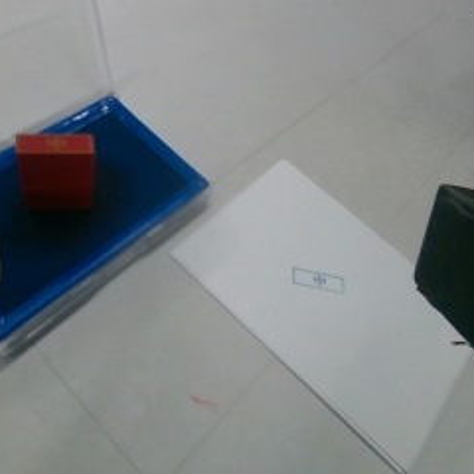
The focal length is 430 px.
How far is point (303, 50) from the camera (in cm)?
34.7
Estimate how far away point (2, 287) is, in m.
0.19
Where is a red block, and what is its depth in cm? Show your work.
Location: (56, 157)
Edges: (18, 171), (93, 171)
Apparent size = 93 − 18 = 75 px
Real size ≈ 3.2 cm
Depth = focal length × real size / apparent size = 430 × 3.2 / 75 = 18.3 cm
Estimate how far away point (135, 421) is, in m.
0.18
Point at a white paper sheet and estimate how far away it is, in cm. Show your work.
Location: (289, 261)
Edges: (231, 202), (442, 404)
Apparent size = √((442 − 231)² + (404 − 202)²) = 292 px
Real size ≈ 15.1 cm
Depth = focal length × real size / apparent size = 430 × 15.1 / 292 = 22.2 cm
